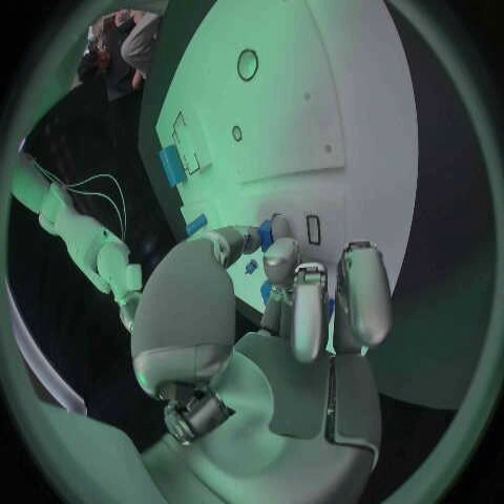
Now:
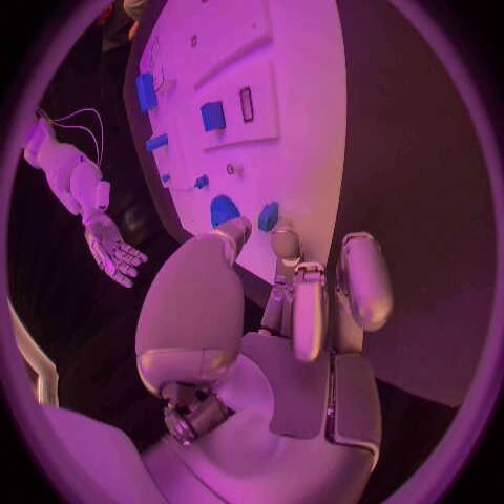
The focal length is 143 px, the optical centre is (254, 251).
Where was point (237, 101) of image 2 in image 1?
[302, 222]
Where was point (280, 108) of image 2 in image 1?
[347, 239]
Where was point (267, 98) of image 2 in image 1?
[336, 230]
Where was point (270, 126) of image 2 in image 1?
[337, 254]
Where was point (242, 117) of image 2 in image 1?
[307, 238]
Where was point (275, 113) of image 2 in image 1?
[343, 244]
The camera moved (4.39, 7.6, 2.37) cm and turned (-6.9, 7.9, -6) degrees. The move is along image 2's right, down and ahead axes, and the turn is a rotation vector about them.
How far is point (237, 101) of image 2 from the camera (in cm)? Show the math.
Same point in image 1: (302, 222)
Lens distortion: small
With the camera's turn undone = (302, 222) rotated by (6.9, -7.9, 6) degrees = (286, 209)
Disparity in y = 209 - 101 = 108 px
Pixels from centre = 209 - 251 = -42 px
Depth = (focal length · move down - pixels from centre · move ahead) / disparity = (143 · 7.6 - (-42) · 2.37) / 108 = (1086.8 - (-99.54)) / 108 = 1186.34 / 108 = 11.0 cm
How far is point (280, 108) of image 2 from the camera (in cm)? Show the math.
Same point in image 1: (347, 239)
Lens distortion: too large to triangulate
Depth by eye ≈ 9.0 cm
